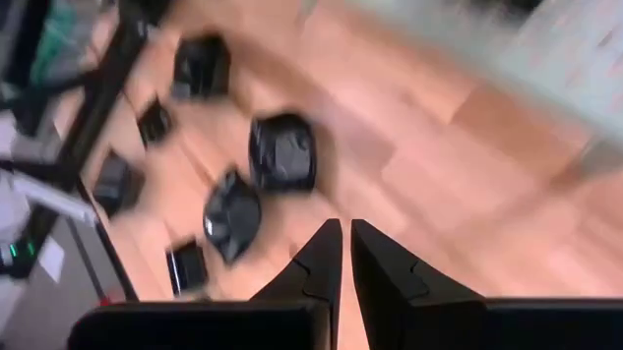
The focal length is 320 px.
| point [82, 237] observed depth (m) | 0.575 |
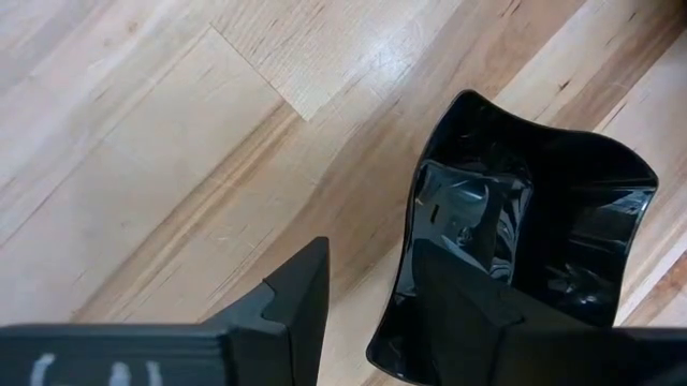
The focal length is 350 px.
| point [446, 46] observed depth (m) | 0.125 |
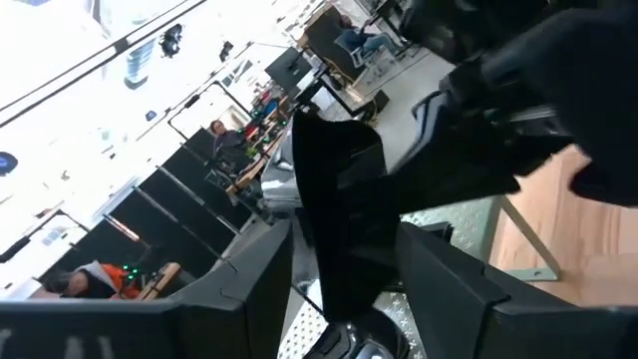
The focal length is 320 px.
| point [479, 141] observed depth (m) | 0.153 |
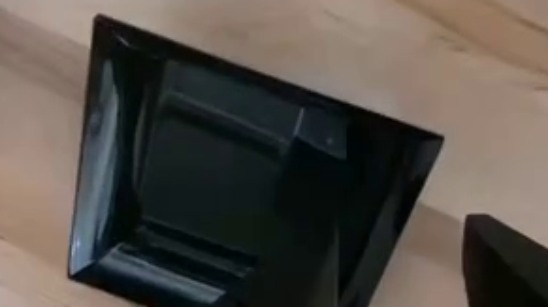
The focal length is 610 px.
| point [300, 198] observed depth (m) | 0.129 |
